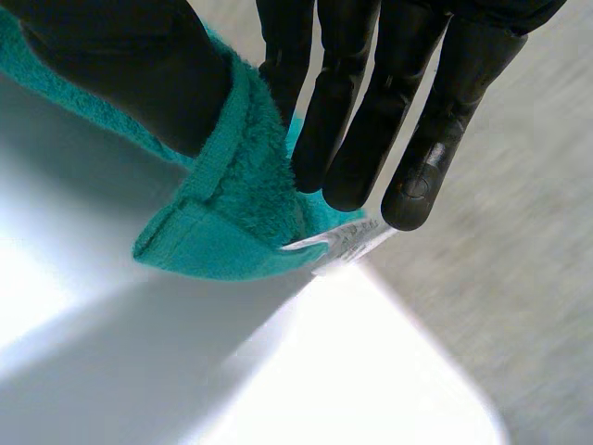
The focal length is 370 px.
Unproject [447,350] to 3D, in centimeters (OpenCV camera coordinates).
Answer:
(23.7, 20.2, 55.9)

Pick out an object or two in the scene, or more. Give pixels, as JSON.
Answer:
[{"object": "white label", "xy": [347, 243]}]

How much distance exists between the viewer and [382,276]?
0.578m

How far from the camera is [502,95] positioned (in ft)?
1.577

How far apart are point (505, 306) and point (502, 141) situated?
9.18 inches

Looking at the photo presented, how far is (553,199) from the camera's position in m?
0.478

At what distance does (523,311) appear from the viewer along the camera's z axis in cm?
51.2

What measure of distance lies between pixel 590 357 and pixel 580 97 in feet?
1.128

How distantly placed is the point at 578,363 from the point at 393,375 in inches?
11.43

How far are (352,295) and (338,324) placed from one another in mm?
75

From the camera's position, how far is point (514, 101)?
47.7 cm

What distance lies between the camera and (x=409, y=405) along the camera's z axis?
0.398 metres

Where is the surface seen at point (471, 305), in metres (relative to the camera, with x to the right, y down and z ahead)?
(0.263, 0.127, 0.537)

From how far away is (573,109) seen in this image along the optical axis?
45.5 cm

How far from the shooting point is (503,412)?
1.781 feet
